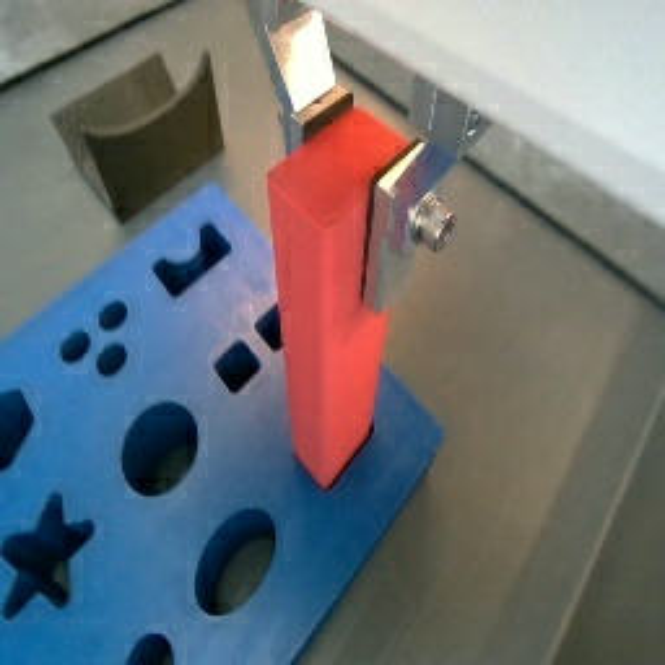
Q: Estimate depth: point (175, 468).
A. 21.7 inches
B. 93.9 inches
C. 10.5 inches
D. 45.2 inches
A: C
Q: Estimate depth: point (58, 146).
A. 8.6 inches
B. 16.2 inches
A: B
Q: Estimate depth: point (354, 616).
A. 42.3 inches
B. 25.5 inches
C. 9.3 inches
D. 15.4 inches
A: C
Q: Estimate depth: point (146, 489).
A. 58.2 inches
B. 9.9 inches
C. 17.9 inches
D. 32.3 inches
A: B
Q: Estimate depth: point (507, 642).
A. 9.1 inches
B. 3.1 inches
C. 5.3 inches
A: A
